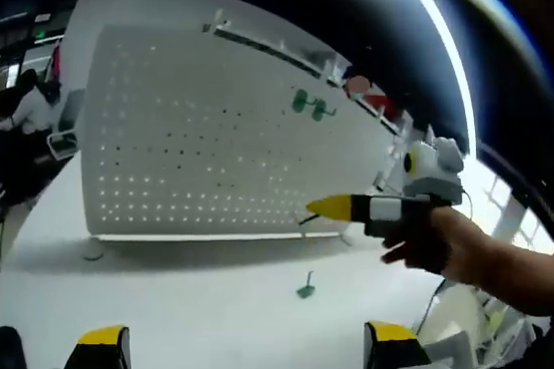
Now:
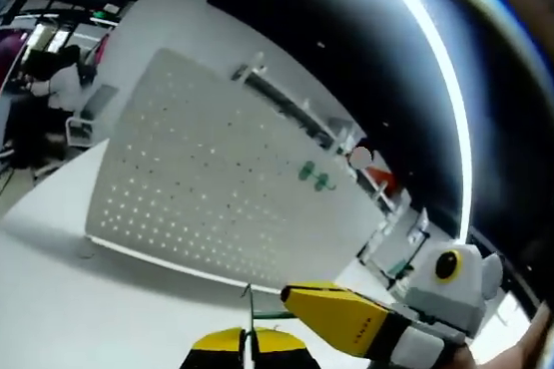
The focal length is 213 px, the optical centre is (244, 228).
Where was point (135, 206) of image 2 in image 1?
[129, 189]
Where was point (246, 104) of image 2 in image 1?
[214, 48]
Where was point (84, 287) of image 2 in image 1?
[102, 289]
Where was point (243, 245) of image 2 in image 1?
[255, 195]
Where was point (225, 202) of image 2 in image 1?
[223, 155]
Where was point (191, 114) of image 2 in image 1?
[158, 76]
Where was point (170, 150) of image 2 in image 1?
[147, 119]
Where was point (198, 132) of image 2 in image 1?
[171, 91]
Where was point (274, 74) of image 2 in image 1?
[240, 27]
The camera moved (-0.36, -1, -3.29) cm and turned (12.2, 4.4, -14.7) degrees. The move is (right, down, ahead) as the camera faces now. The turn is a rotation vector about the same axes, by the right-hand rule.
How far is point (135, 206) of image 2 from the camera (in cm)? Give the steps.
Match in image 1: (129, 189)
Lens distortion: too large to triangulate
Depth ≈ 34.0 cm
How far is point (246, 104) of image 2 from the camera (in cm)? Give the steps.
Match in image 1: (214, 48)
Lens distortion: too large to triangulate
Depth ≈ 30.2 cm
